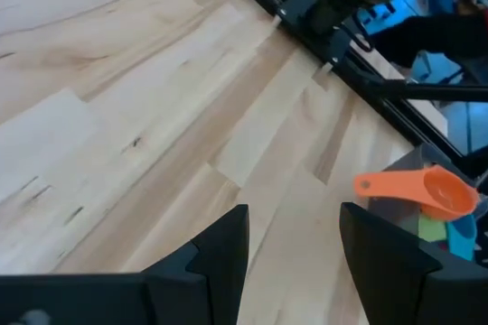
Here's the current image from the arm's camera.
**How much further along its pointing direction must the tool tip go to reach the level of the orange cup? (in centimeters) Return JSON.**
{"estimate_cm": 20}

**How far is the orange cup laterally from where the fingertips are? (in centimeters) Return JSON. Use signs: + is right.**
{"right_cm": 17}

